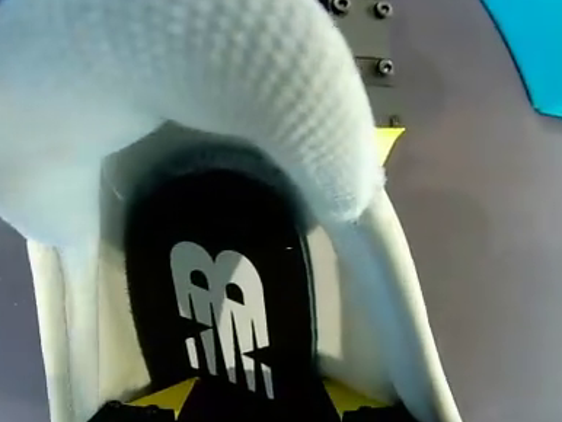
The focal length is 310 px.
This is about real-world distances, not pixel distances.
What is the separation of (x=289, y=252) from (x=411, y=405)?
2.30 inches

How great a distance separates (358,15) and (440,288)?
0.420 ft

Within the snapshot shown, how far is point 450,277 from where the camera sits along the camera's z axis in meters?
0.14

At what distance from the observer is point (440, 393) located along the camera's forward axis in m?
0.06

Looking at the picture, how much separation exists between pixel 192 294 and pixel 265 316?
0.081 ft

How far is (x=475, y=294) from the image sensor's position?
0.14 metres

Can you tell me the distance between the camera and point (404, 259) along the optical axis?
0.230ft

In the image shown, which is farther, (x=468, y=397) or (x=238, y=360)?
(x=468, y=397)

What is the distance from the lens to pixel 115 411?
0.07 metres

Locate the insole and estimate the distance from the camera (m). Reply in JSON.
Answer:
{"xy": [227, 288], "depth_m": 0.092}

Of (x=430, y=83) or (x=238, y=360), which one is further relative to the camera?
(x=430, y=83)

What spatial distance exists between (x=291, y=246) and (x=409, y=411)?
61mm

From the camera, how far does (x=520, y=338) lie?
14.1 cm

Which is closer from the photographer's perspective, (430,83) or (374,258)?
(374,258)

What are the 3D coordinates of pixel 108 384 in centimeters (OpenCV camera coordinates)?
(-5.4, 5.2, 7.2)

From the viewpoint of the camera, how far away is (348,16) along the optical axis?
8.0cm

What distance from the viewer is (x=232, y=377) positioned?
0.09 metres

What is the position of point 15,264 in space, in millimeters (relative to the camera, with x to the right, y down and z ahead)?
(-144, 21, 119)
